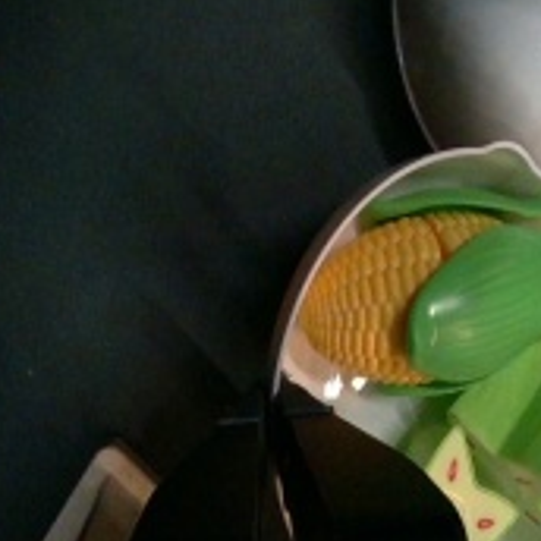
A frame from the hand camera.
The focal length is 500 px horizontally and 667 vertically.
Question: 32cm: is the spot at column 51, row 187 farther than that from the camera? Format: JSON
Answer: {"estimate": false}

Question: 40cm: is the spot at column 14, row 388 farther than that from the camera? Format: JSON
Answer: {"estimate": false}

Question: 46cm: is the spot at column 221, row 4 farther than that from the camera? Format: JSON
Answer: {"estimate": false}

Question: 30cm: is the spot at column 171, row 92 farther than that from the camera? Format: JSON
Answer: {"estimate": false}

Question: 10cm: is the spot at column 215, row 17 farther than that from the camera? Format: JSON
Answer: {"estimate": true}

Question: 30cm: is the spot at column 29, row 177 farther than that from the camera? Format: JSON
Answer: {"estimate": false}

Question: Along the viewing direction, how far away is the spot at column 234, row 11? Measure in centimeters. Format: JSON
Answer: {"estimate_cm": 18.7}

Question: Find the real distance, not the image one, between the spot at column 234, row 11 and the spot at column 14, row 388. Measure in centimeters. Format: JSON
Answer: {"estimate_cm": 13.7}

